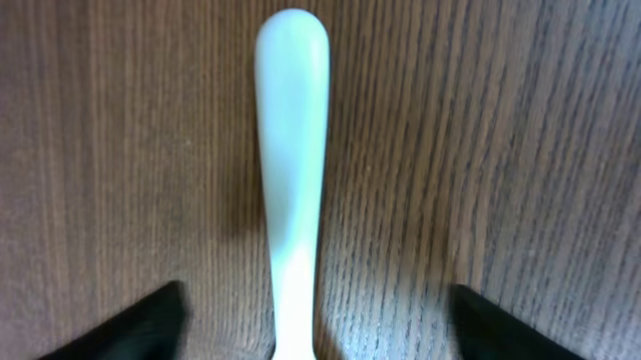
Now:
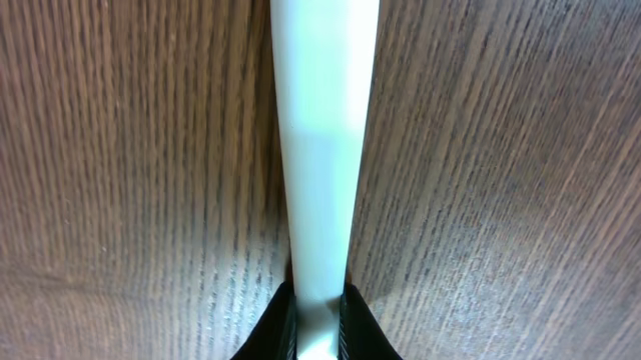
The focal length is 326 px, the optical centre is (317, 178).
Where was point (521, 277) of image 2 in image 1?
out of view
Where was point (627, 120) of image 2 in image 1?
out of view
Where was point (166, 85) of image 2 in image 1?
[364, 205]
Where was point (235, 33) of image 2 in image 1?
[423, 166]
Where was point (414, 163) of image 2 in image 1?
[588, 270]
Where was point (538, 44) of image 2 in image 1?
out of view
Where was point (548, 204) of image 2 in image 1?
out of view
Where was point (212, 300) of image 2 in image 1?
out of view
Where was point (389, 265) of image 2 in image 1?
out of view
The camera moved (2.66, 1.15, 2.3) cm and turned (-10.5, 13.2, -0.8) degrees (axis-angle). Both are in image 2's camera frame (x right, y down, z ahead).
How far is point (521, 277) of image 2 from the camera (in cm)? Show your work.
In image 1: out of view, so can't triangulate
Depth by eye ~ 9.0 cm
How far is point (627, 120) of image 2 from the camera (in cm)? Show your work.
In image 1: out of view, so can't triangulate
Depth by eye ~ 7.6 cm
